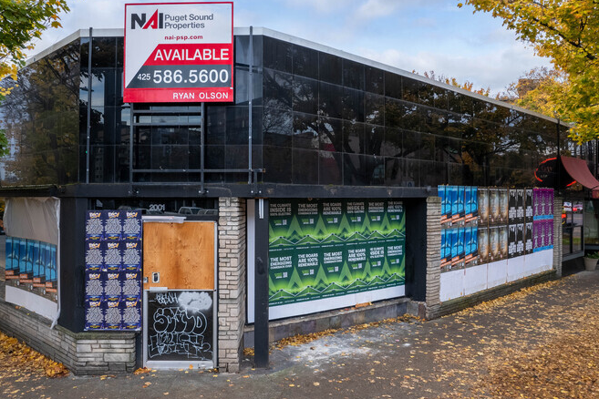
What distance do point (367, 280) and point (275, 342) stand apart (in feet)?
9.93

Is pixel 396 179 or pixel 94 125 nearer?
pixel 94 125

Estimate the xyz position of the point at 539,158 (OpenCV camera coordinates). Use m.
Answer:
(8.89, -1.56, 17.18)

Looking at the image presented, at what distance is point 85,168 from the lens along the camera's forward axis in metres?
8.15

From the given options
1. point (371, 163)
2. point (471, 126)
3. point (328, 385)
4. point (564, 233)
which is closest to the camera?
point (328, 385)

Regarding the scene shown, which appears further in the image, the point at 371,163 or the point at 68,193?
the point at 371,163

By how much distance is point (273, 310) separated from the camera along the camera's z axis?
977cm

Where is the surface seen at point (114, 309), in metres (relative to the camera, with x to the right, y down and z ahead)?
(-3.26, 1.93, 8.00)

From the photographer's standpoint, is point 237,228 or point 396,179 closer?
point 237,228

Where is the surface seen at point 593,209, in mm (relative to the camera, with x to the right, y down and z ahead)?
(13465, 415, 21357)

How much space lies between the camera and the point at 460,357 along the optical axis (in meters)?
9.08

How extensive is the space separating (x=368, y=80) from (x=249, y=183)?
430cm

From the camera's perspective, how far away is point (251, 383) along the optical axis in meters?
7.63

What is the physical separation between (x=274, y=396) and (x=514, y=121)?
42.1ft

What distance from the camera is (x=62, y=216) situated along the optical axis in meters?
8.38

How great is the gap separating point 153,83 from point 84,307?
4171 mm

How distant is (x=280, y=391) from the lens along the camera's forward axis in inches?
289

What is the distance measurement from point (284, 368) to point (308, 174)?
3.70 m

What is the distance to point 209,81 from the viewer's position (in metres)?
8.14

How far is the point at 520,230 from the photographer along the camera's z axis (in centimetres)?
1575

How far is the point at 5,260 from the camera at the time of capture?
34.9ft

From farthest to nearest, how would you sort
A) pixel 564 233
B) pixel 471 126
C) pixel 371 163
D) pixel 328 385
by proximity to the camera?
pixel 564 233 > pixel 471 126 > pixel 371 163 > pixel 328 385

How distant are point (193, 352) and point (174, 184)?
118 inches
